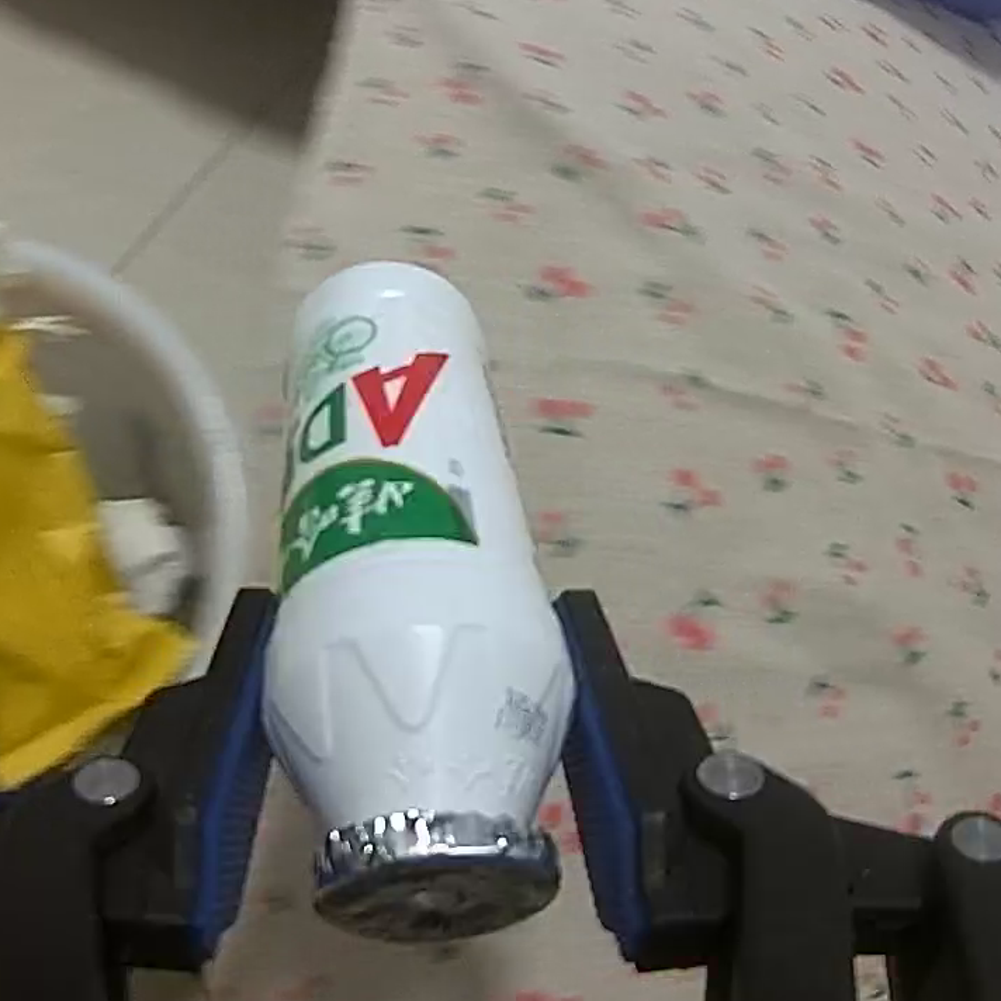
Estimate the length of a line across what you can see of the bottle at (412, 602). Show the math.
True size ≈ 3.2 cm
Edges: (278, 593), (555, 613)
Size in the image = √((555 − 278)² + (613 − 593)²) = 278 px
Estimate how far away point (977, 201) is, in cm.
33.4
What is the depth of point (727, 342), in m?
0.256
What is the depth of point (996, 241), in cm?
32.2
